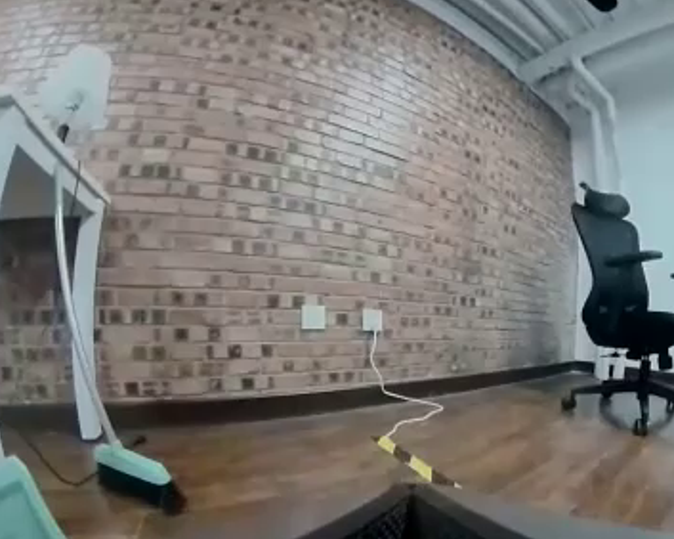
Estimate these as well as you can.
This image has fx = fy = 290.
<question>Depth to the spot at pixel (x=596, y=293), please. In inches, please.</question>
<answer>approximately 37.4 in</answer>
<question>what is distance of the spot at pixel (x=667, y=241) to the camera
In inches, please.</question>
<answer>approximately 50.3 in</answer>
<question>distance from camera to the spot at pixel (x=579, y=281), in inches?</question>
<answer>approximately 75.9 in</answer>
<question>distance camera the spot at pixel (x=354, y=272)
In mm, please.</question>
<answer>approximately 1199 mm</answer>
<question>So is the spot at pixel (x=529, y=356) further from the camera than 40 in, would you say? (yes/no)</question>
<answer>yes</answer>
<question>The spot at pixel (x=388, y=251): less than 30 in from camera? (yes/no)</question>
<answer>no</answer>
